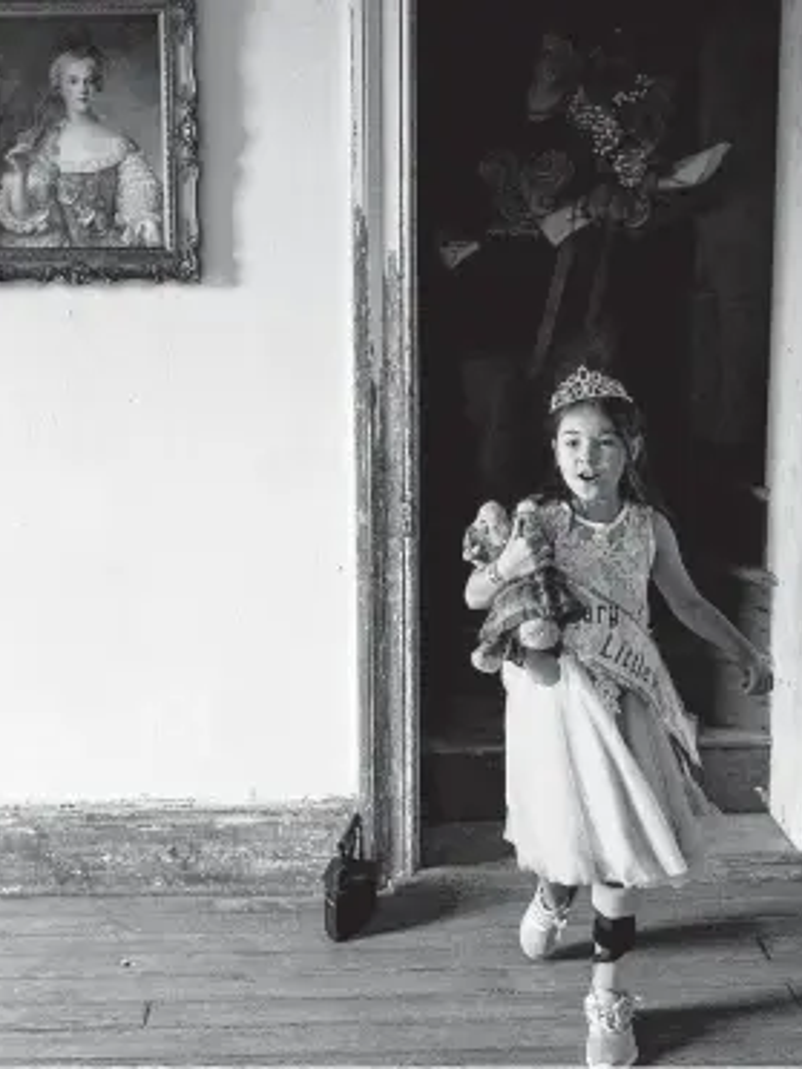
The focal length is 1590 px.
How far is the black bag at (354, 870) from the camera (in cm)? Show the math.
Edges: (352, 813), (352, 939)
True size ≈ 28.4 cm
Apparent size = 939 - 813 = 126 px
Distance from the camera = focal length · true size / apparent size = 1590 · 28.4 / 126 = 358.4 cm
